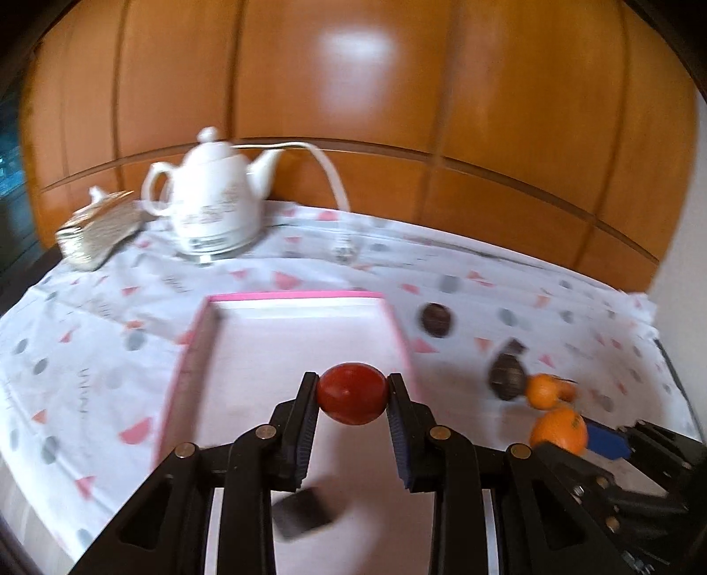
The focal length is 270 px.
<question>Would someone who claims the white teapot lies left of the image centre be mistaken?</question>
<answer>no</answer>
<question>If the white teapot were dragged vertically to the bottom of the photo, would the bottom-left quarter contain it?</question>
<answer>yes</answer>
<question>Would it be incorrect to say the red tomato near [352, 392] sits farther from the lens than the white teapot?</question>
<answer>yes</answer>
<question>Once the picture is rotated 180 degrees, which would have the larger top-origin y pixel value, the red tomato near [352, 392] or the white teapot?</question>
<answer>the white teapot</answer>
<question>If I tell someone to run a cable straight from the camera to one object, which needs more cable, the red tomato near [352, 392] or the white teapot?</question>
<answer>the white teapot</answer>
